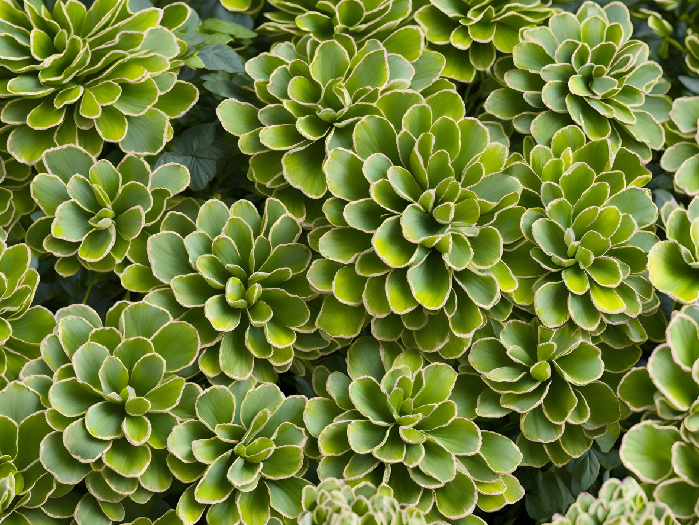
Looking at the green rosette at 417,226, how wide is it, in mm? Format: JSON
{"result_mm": 150}

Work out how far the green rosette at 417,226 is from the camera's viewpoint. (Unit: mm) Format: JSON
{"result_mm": 561}

